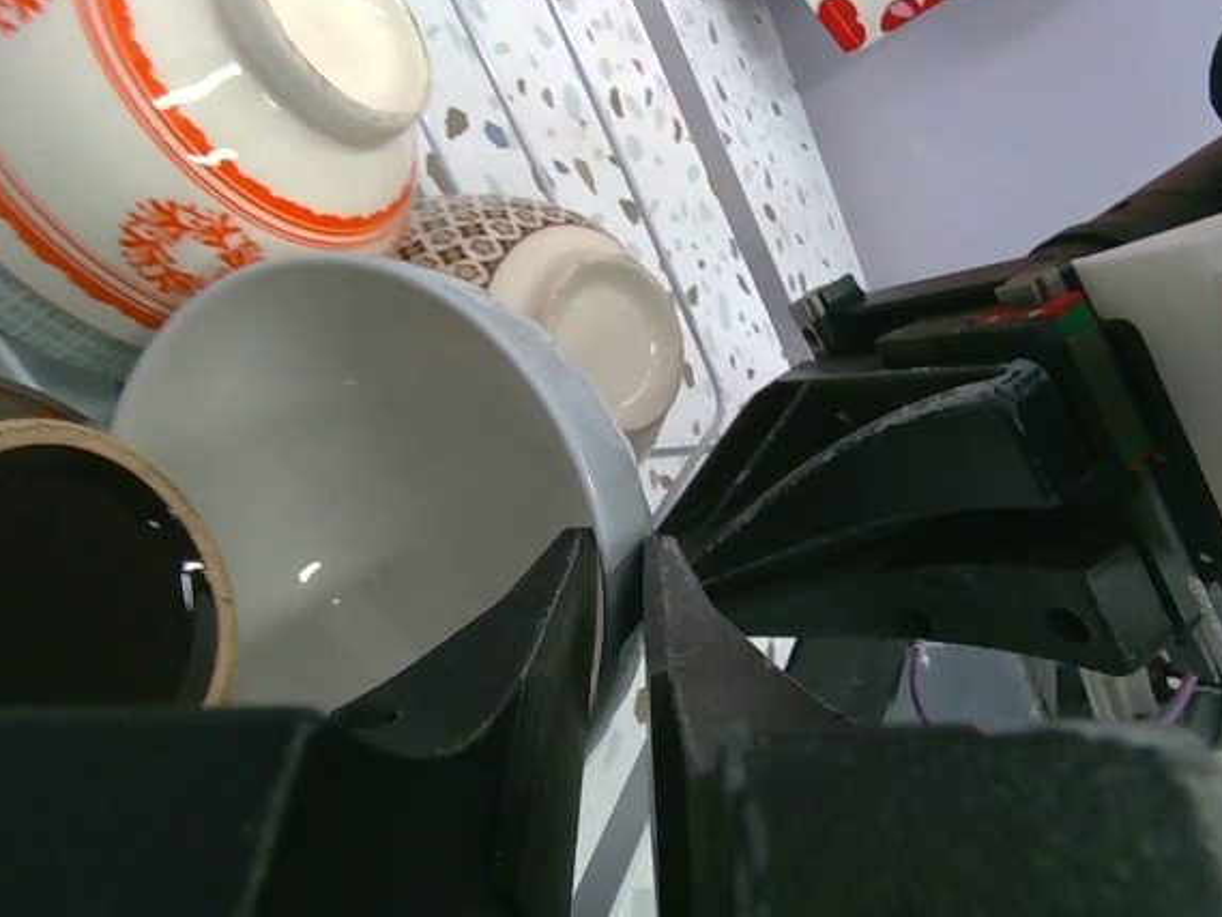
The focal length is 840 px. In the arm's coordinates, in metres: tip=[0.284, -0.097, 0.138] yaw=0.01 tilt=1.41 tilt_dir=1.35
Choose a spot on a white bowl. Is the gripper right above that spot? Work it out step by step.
White bowl: at (351, 488)
Going straight down, the gripper lands at: (447, 581)
Gap right in the image ≈ -0.015 m
Gap up in the image ≈ 0.018 m
Image right, in the arm's axes = (cos(yaw), sin(yaw)) = (cos(0.01), sin(0.01)) = (1.000, 0.010)
Image up, in the arm's axes = (-sin(yaw), cos(yaw)) = (-0.010, 1.000)
Move = gap right × image right + gap up × image up = -0.015 × (1.000, 0.010) + 0.018 × (-0.010, 1.000) = (-0.015, 0.018) m
Goal = tip + move = (0.284, -0.097) + (-0.015, 0.018) = (0.269, -0.079) m
Distance to move = √((-0.015)² + 0.018²) = 0.023 m
Lined up (within 0.02 m)? 0.023 ≥ 0.02, so no
